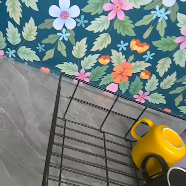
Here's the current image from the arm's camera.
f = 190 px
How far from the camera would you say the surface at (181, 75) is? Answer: around 27.6 inches
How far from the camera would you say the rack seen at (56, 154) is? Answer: around 16.9 inches
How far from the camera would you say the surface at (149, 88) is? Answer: around 28.8 inches
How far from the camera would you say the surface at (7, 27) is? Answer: around 21.0 inches
